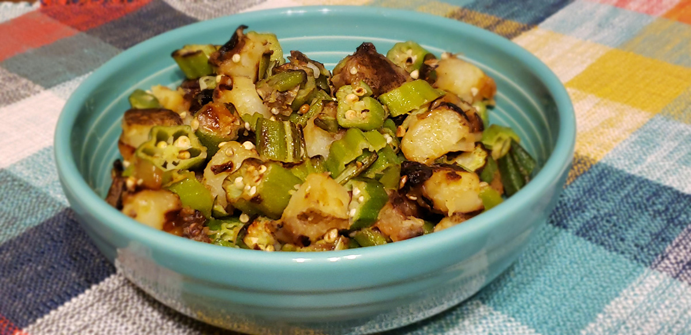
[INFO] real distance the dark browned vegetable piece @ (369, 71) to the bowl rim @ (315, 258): 4 inches
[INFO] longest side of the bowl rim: 6 inches
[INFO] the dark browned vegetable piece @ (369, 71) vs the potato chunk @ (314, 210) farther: The dark browned vegetable piece
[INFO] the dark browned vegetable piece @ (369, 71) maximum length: 1 inch
